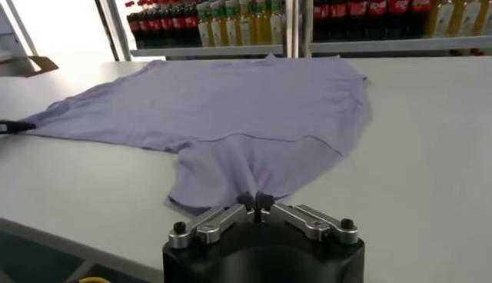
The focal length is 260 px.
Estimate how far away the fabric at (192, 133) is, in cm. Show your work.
Physical size ≈ 46.0 cm
Endpoints: (55, 137), (361, 129)
Apparent size = √((361 − 55)² + (137 − 129)²) = 306 px
Distance from the camera = focal length × physical size / apparent size = 260 × 46.0 / 306 = 39.1 cm
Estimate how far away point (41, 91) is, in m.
0.641
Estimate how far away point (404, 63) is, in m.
0.534
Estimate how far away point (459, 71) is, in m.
0.465
